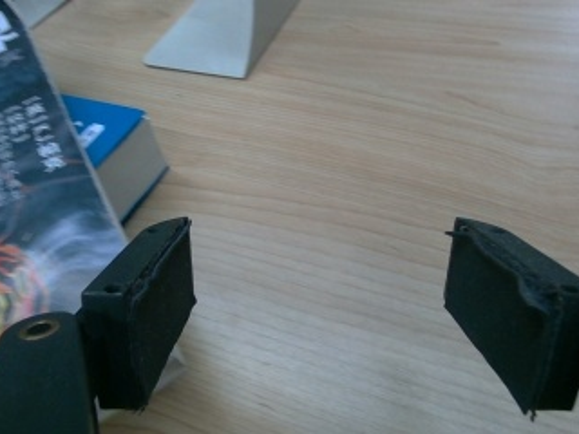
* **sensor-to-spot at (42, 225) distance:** 13.5 cm
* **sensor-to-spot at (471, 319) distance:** 8.6 cm
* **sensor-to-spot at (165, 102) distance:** 25.1 cm
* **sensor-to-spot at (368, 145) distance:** 21.1 cm
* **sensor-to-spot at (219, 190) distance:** 20.4 cm
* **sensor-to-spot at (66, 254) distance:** 12.7 cm
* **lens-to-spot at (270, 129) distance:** 22.6 cm
